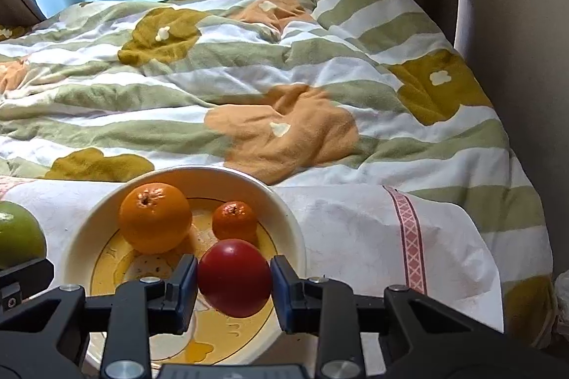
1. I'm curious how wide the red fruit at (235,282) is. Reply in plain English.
About 30 mm.
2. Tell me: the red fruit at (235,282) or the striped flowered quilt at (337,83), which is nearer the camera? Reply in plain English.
The red fruit is closest.
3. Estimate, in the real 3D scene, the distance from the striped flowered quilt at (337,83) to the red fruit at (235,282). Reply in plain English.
Close to 632 mm.
